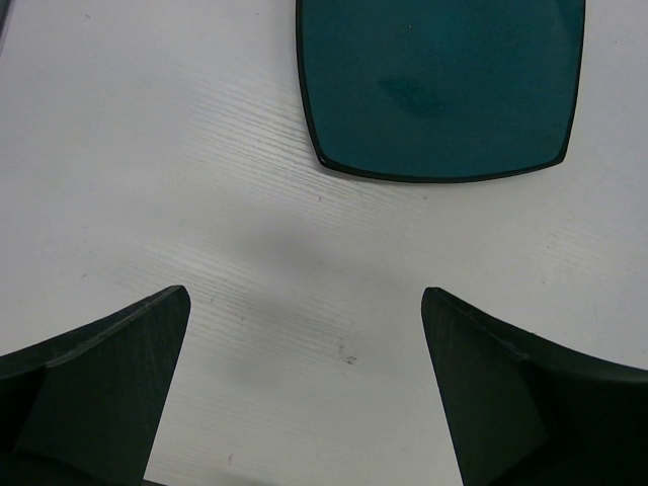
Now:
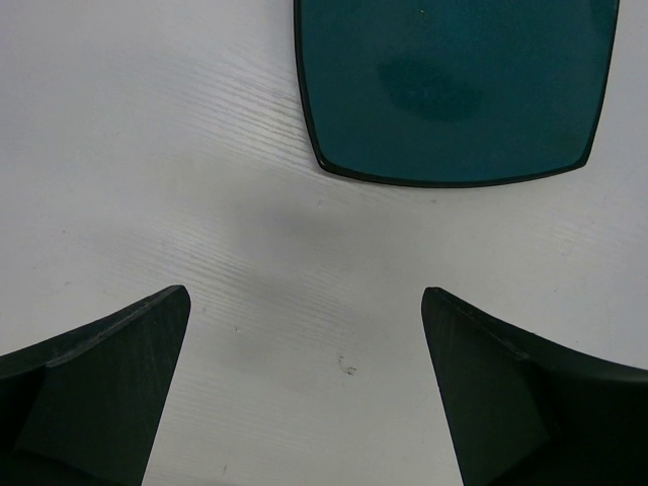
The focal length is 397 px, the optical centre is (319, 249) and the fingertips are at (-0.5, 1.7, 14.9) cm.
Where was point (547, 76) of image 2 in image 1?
[524, 81]
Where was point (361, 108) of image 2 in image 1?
[357, 111]
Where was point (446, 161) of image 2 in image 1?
[435, 158]
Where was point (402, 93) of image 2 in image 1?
[394, 98]
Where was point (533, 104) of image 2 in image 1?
[512, 106]
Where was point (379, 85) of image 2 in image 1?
[373, 91]
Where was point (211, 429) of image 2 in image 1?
[217, 419]
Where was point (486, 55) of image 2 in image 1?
[469, 64]
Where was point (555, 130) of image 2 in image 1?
[533, 129]
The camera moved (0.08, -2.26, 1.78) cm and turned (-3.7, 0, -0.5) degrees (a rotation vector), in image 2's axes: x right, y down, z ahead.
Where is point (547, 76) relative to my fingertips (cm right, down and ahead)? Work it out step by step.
In image 1: (524, 81)
Lens distortion: small
Without the rotation = (524, 81) rotated by (3.7, 0, 0.5) degrees = (532, 52)
Parallax in y = 52 − 76 = -24 px
Pixels from centre = 52 − 249 = -197 px
Depth = (focal length × move down − pixels from centre × move ahead) / parallax = (397 × (-2.26) − (-197) × 1.78) / (-24) = (-897.22 − (-350.66)) / (-24) = -546.56 / (-24) = 22.8 cm
Right of the camera ≈ 13.3 cm
Down from the camera ≈ -10.1 cm
From the fingertips = (right, down, depth) − fingertips = (13.3, -10.1, 22.8) − (-0.5, 1.7, 14.9) = (13.8, -11.8, 7.9) cm
Would closing now pinch that exact spot? no
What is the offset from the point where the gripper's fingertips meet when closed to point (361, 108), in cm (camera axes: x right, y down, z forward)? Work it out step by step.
In image 1: (357, 111)
Lens distortion: small
Without the rotation = (357, 111) rotated by (3.7, 0, 0.5) degrees = (359, 82)
Parallax in y = 82 − 108 = -26 px
Pixels from centre = 82 − 249 = -167 px
Depth = (focal length × move down − pixels from centre × move ahead) / parallax = (397 × (-2.26) − (-167) × 1.78) / (-26) = (-897.22 − (-297.26)) / (-26) = -599.96 / (-26) = 23.1 cm
Right of the camera = (x − centre x) × depth / focal length = (361 − 319) × 23.1 / 397 = 2.4 cm
Down from the camera = (y − centre y) × depth / focal length = (108 − 249) × 23.1 / 397 = -8.2 cm
From the fingertips = (right, down, depth) − fingertips = (2.4, -8.2, 23.1) − (-0.5, 1.7, 14.9) = (2.9, -9.9, 8.2) cm
Would closing now pinch that exact spot? no
